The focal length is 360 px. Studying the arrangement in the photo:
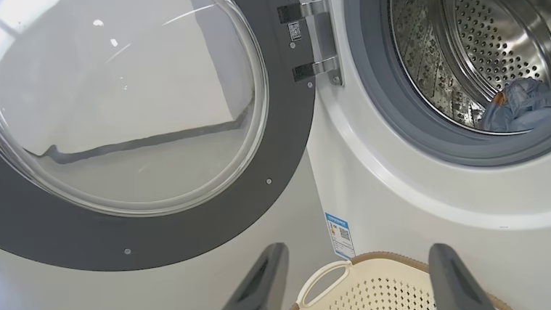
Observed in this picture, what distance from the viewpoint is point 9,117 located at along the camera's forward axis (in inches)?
14.94

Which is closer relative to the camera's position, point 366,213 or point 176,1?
point 176,1

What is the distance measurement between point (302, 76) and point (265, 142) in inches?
3.97

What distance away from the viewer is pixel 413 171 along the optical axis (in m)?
0.471

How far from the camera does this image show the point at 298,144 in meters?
0.510

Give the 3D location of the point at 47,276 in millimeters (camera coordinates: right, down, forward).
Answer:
(-572, 312, 988)

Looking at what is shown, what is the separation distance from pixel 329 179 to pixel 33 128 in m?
0.395

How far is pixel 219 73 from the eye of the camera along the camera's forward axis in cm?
44.4

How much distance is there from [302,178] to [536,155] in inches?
30.48

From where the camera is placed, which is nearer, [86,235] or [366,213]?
[86,235]

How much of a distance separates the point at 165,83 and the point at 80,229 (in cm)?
18.5

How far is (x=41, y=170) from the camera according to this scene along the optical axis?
0.403 metres

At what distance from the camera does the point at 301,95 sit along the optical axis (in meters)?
0.496

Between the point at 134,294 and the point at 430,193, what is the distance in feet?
2.231

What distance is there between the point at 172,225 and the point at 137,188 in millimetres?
63

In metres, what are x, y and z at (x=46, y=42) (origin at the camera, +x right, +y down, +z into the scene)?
(-0.205, -0.101, 0.377)

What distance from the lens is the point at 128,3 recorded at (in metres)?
0.392

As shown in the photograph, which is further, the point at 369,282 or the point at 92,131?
the point at 369,282

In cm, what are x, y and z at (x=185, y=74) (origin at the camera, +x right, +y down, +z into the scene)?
(-9.6, -8.7, 43.0)

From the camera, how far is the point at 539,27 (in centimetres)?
53.2

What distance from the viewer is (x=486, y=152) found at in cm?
36.9
